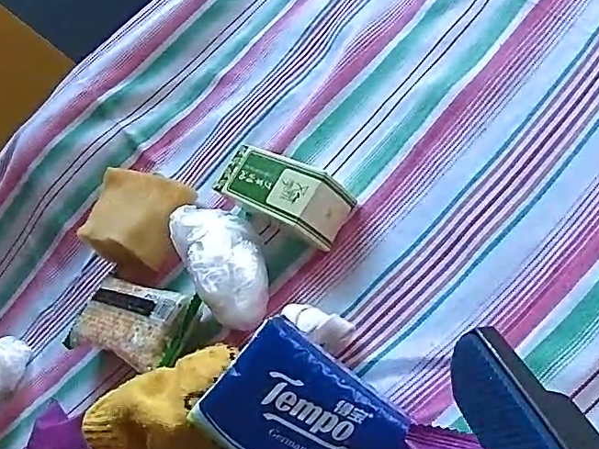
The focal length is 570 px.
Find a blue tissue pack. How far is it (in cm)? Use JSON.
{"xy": [301, 427], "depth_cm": 18.5}
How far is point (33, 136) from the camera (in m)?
0.478
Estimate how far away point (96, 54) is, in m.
0.492
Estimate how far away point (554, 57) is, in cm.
23.1
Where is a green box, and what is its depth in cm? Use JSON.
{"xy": [288, 197], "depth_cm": 27.0}
